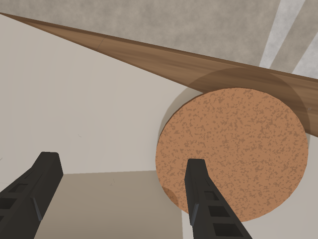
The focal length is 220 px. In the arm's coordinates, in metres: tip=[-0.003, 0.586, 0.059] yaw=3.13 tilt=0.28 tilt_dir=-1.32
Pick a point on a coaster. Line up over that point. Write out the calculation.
Coaster: pixel (235, 149)
Going straight down, the gripper lands at: (134, 142)
Offset right in the image ≈ 0.064 m
Offset up in the image ≈ 0.002 m
Image right, in the arm's axes = (cos(yaw), sin(yaw)) = (cos(3.13), sin(3.13)) = (-1.000, 0.012)
Image up, in the arm's axes = (-sin(yaw), cos(yaw)) = (-0.012, -1.000)
Move = offset right * image right + offset up * image up = 0.064 * (-1.000, 0.012) + 0.002 * (-0.012, -1.000) = (-0.064, -0.001) m
Target = tip + move = (-0.003, 0.586) + (-0.064, -0.001) = (-0.067, 0.585) m
Length of the move = sqrt((-0.064)^2 + (-0.001)^2) = 0.064 m
Already lined up (within 0.02 m)? 0.064 >= 0.02, so no
